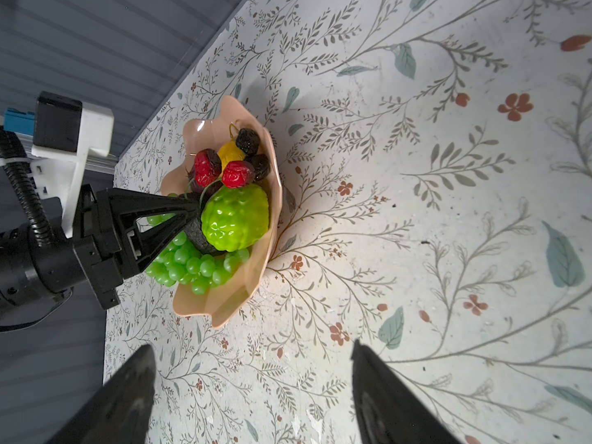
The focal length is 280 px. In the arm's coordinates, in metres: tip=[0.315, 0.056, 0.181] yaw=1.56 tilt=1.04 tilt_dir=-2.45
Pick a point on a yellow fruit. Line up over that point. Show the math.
Yellow fruit: at (232, 152)
Going straight down, the gripper lands at: (418, 316)
Gap right in the image ≈ -0.152 m
Gap up in the image ≈ 0.155 m
Image right, in the arm's axes = (cos(yaw), sin(yaw)) = (cos(1.56), sin(1.56)) = (0.011, 1.000)
Image up, in the arm's axes = (-sin(yaw), cos(yaw)) = (-1.000, 0.011)
Move = gap right × image right + gap up × image up = -0.152 × (0.011, 1.000) + 0.155 × (-1.000, 0.011) = (-0.157, -0.150) m
Goal = tip + move = (0.315, 0.056) + (-0.157, -0.150) = (0.158, -0.094) m
Length of the move = √((-0.157)² + (-0.150)²) = 0.217 m
Lined up before the move (within 0.02 m)? 0.217 ≥ 0.02, so no
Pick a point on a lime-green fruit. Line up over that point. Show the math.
Lime-green fruit: at (234, 218)
Going straight down, the gripper lands at: (418, 316)
Gap right in the image ≈ -0.133 m
Gap up in the image ≈ 0.080 m
Image right, in the arm's axes = (cos(yaw), sin(yaw)) = (cos(1.56), sin(1.56)) = (0.011, 1.000)
Image up, in the arm's axes = (-sin(yaw), cos(yaw)) = (-1.000, 0.011)
Move = gap right × image right + gap up × image up = -0.133 × (0.011, 1.000) + 0.080 × (-1.000, 0.011) = (-0.081, -0.132) m
Goal = tip + move = (0.315, 0.056) + (-0.081, -0.132) = (0.234, -0.076) m
Length of the move = √((-0.081)² + (-0.132)²) = 0.155 m
Lined up before the move (within 0.02 m)? 0.155 ≥ 0.02, so no
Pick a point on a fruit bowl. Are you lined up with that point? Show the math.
Fruit bowl: at (221, 297)
Going straight down, the gripper lands at: (418, 316)
Gap right in the image ≈ -0.200 m
Gap up in the image ≈ 0.006 m
Image right, in the arm's axes = (cos(yaw), sin(yaw)) = (cos(1.56), sin(1.56)) = (0.011, 1.000)
Image up, in the arm's axes = (-sin(yaw), cos(yaw)) = (-1.000, 0.011)
Move = gap right × image right + gap up × image up = -0.200 × (0.011, 1.000) + 0.006 × (-1.000, 0.011) = (-0.008, -0.200) m
Goal = tip + move = (0.315, 0.056) + (-0.008, -0.200) = (0.307, -0.144) m
Length of the move = √((-0.008)² + (-0.200)²) = 0.200 m
Lined up (within 0.02 m)? 0.200 ≥ 0.02, so no
